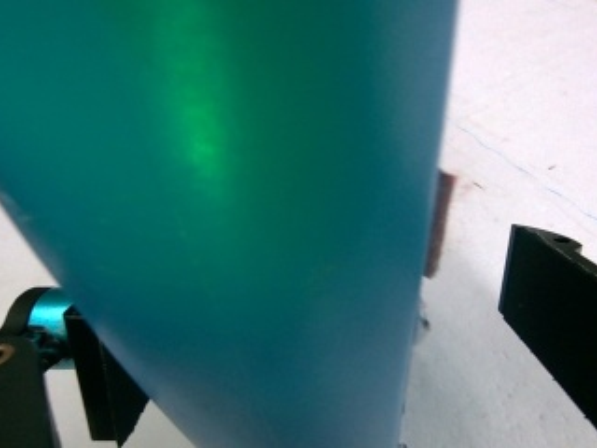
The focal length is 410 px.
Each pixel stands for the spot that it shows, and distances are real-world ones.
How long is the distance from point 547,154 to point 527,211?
0.048 metres

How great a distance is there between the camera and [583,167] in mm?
203

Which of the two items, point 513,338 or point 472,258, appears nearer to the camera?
point 513,338

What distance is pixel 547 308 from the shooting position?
0.087 m

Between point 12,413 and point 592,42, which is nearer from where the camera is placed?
point 12,413

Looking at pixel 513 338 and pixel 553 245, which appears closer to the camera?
pixel 553 245

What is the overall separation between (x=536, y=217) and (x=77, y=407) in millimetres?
205

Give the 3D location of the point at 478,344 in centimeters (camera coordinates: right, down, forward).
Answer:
(6.6, 4.4, 14.7)

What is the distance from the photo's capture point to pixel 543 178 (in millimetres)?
201

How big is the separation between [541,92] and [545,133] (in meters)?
0.045

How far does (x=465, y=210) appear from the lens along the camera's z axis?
0.628 feet

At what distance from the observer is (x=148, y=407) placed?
14.4 centimetres

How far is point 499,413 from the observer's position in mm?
130

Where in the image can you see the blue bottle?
(215, 204)

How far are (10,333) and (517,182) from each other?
210 millimetres

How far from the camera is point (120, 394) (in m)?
0.072

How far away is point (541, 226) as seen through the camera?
180 millimetres

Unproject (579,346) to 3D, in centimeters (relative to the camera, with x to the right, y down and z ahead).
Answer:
(5.4, 2.4, 7.7)
